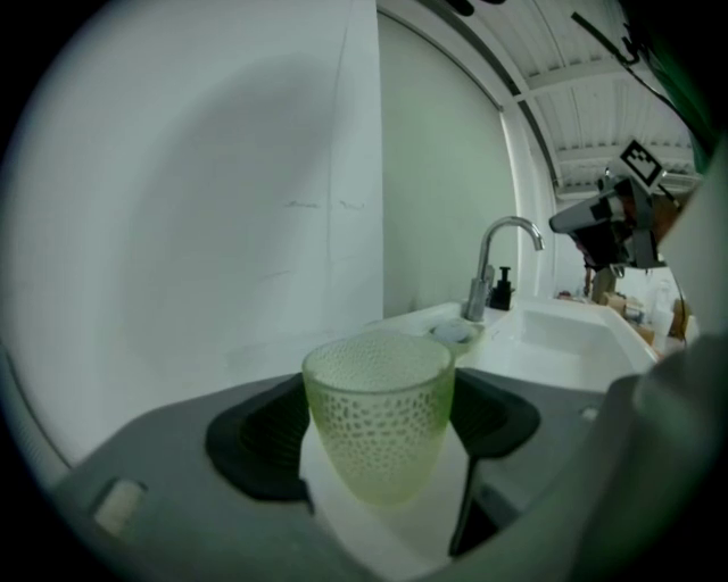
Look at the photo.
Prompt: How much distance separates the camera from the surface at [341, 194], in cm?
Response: 26.8

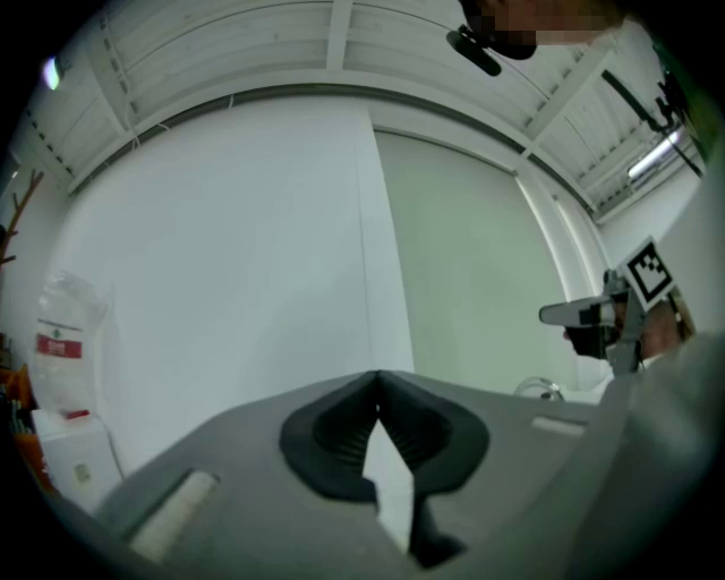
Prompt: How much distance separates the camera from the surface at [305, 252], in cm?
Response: 47.3

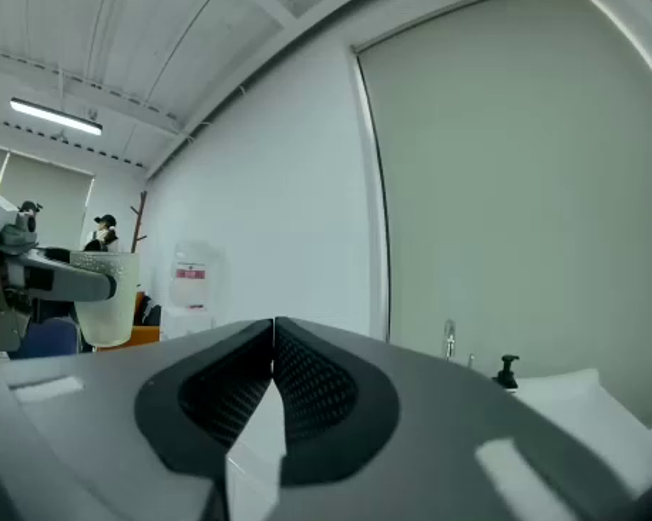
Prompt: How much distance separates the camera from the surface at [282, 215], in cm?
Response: 127.3

